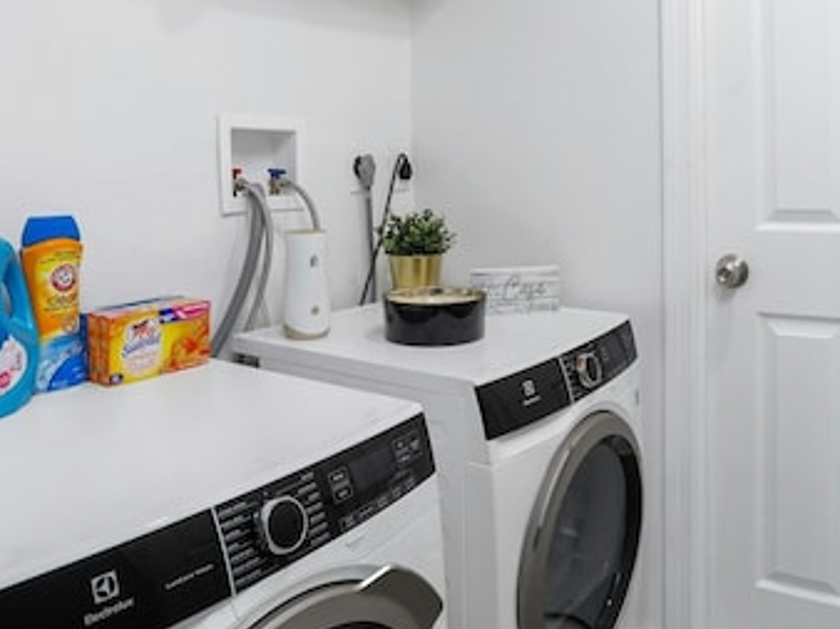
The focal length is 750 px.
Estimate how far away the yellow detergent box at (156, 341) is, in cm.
124.4
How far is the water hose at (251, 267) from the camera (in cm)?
154.7
